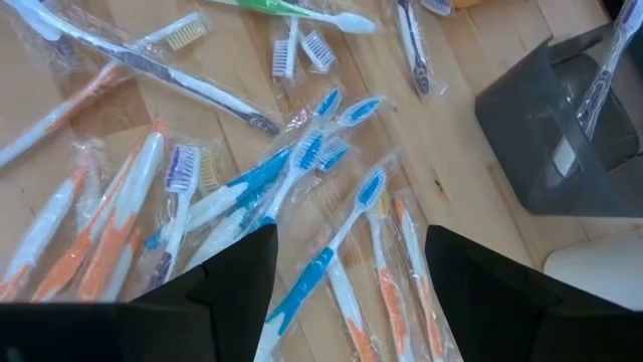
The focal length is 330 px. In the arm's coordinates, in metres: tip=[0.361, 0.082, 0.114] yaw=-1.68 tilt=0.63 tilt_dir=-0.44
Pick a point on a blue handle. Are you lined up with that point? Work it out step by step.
Blue handle: pixel (311, 277)
Going straight down, the gripper lands at: (295, 248)
Error right in the image: about 0.009 m
Error up in the image: about -0.018 m
Image right, in the arm's axes = (cos(yaw), sin(yaw)) = (cos(-1.68), sin(-1.68)) = (-0.109, -0.994)
Image up, in the arm's axes = (-sin(yaw), cos(yaw)) = (0.994, -0.109)
Move = error right * image right + error up * image up = 0.009 * (-0.109, -0.994) + (-0.018) * (0.994, -0.109) = (-0.019, -0.007) m
Target = tip + move = (0.361, 0.082) + (-0.019, -0.007) = (0.342, 0.075) m
Length of the move = sqrt((-0.019)^2 + (-0.007)^2) = 0.02025 m
Lined up (within 0.02 m)? 0.02025 >= 0.02, so no
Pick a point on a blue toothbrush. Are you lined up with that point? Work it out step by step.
Blue toothbrush: pixel (367, 196)
Going straight down, the gripper lands at: (295, 248)
Error right in the image: about 0.045 m
Error up in the image: about 0.035 m
Image right, in the arm's axes = (cos(yaw), sin(yaw)) = (cos(-1.68), sin(-1.68)) = (-0.109, -0.994)
Image up, in the arm's axes = (-sin(yaw), cos(yaw)) = (0.994, -0.109)
Move = error right * image right + error up * image up = 0.045 * (-0.109, -0.994) + 0.035 * (0.994, -0.109) = (0.030, -0.049) m
Target = tip + move = (0.361, 0.082) + (0.030, -0.049) = (0.391, 0.033) m
Length of the move = sqrt(0.030^2 + (-0.049)^2) = 0.057 m
Lined up (within 0.02 m)? 0.057 >= 0.02, so no
